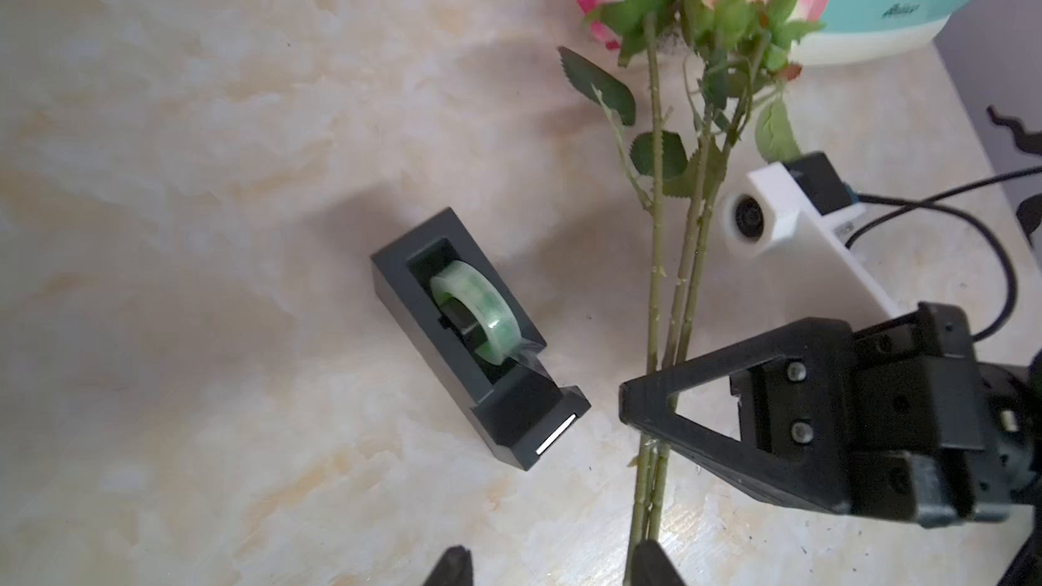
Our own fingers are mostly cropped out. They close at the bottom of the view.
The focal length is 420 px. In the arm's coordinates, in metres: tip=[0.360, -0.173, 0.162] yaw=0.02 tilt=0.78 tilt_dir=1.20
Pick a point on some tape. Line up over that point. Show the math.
Tape: at (476, 303)
Where the gripper would land: (449, 497)
Error right in the image ≈ -0.003 m
Error up in the image ≈ 0.082 m
Image right, in the arm's axes = (cos(yaw), sin(yaw)) = (cos(0.02), sin(0.02)) = (1.000, 0.020)
Image up, in the arm's axes = (-sin(yaw), cos(yaw)) = (-0.020, 1.000)
Move = error right × image right + error up × image up = -0.003 × (1.000, 0.020) + 0.082 × (-0.020, 1.000) = (-0.005, 0.082) m
Target = tip + move = (0.360, -0.173) + (-0.005, 0.082) = (0.355, -0.091) m
Length of the move = √((-0.005)² + 0.082²) = 0.082 m
Already lined up (within 0.02 m)? 0.082 ≥ 0.02, so no
